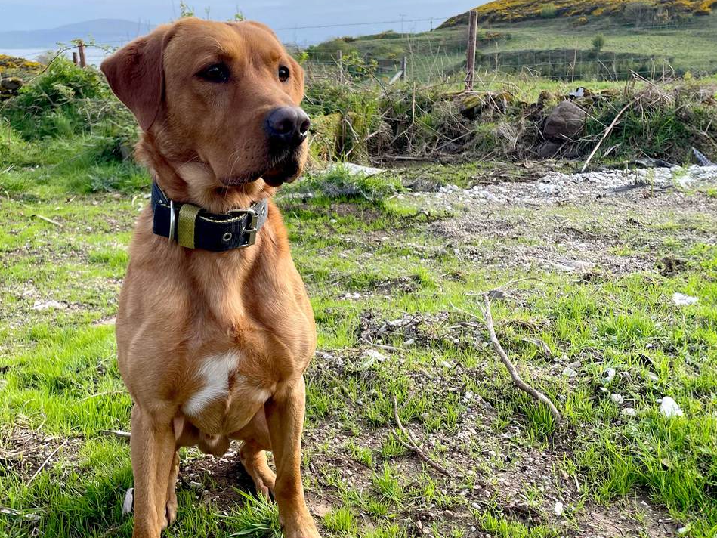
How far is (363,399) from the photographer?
348 cm

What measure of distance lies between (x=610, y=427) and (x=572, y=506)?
57 centimetres

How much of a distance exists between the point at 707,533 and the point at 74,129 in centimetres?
1193

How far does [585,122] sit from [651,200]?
3.26 m

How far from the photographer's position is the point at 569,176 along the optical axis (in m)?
9.07

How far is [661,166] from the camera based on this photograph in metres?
9.42

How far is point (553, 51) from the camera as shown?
91.2ft

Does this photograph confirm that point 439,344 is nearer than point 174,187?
No

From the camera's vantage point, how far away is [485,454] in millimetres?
3049

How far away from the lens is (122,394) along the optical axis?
360 centimetres

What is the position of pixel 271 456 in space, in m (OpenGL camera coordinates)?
(-0.46, -0.99, -3.32)

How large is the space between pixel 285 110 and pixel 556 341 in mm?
2536

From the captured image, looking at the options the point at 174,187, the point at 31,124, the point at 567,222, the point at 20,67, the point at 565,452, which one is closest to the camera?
the point at 174,187

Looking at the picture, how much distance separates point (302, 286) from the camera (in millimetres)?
2655

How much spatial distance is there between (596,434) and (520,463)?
0.43 metres

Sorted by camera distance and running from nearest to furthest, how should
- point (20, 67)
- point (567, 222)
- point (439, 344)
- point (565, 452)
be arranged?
point (565, 452) → point (439, 344) → point (567, 222) → point (20, 67)

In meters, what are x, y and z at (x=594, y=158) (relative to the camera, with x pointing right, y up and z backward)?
(3.79, 1.77, -9.93)

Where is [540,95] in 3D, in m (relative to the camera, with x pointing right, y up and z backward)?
(3.35, 3.19, -11.39)

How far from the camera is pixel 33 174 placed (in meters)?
9.89

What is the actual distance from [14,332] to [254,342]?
3.31 meters

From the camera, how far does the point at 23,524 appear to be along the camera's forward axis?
106 inches

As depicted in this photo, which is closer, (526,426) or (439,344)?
(526,426)

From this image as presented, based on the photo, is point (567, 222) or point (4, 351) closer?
point (4, 351)
